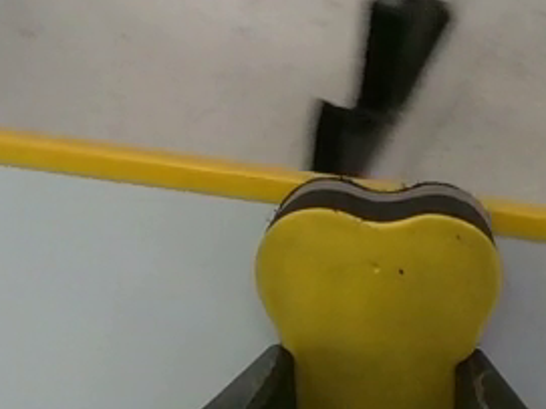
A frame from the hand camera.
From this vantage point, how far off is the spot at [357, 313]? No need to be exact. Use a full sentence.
The range from the camera to the spot at [357, 313] is 13 centimeters.
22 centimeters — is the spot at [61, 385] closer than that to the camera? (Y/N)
Y
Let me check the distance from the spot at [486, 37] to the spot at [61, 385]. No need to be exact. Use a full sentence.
The 3D distance between the spot at [486, 37] and the spot at [61, 385] comes to 18 centimeters.
